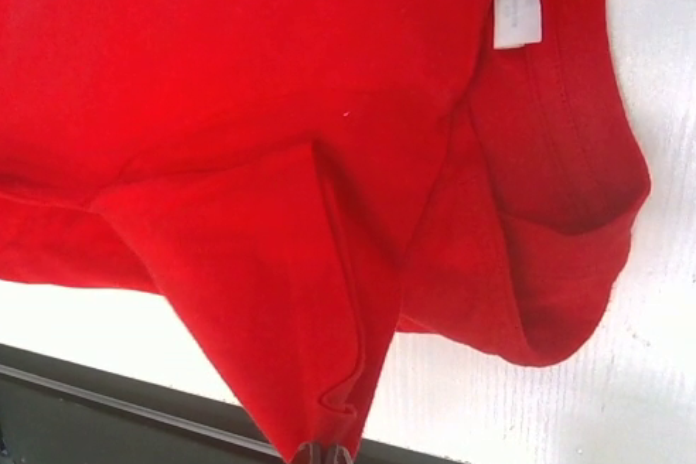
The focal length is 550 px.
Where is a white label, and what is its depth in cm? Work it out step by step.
Location: (518, 7)
Opposite edges: (495, 7), (539, 7)
Span in the image = 539 − 495 = 44 px
Actual span ≈ 1.6 cm
Depth = focal length × actual span ÷ span in the image = 550 × 1.6 ÷ 44 = 20.0 cm
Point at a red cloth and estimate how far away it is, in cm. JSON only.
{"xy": [297, 152], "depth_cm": 25.9}
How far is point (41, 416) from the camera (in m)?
0.511
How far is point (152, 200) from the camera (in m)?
0.298
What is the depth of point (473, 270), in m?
0.260
